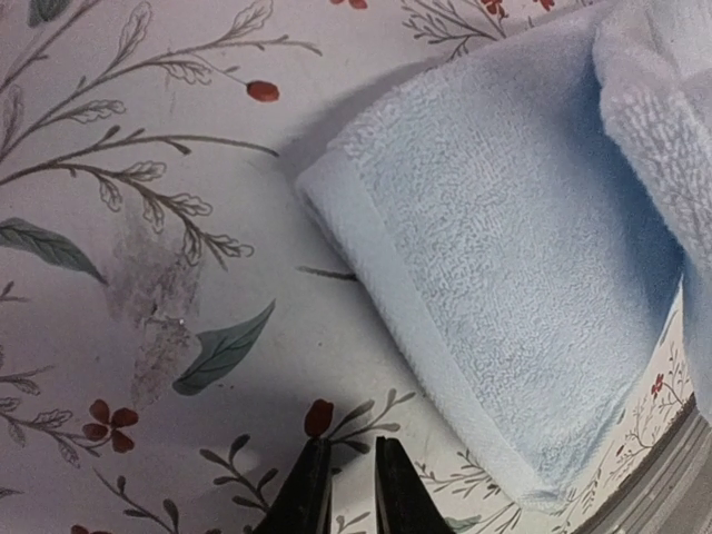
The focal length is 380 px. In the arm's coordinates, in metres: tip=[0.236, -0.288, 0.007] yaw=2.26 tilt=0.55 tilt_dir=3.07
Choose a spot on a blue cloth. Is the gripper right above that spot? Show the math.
Blue cloth: pixel (510, 247)
Where the gripper would land: (347, 445)
Offset right in the picture ≈ 0.048 m
Offset up in the picture ≈ 0.055 m
Picture right, in the arm's axes = (cos(yaw), sin(yaw)) = (cos(2.26), sin(2.26)) = (-0.636, 0.772)
Picture up, in the arm's axes = (-sin(yaw), cos(yaw)) = (-0.772, -0.636)
Move = offset right · picture right + offset up · picture up = 0.048 · (-0.636, 0.772) + 0.055 · (-0.772, -0.636) = (-0.073, 0.002) m
Target = tip + move = (0.236, -0.288) + (-0.073, 0.002) = (0.163, -0.286) m
Distance to move = √((-0.073)² + 0.002²) = 0.073 m
Lined up (within 0.02 m)? 0.073 ≥ 0.02, so no
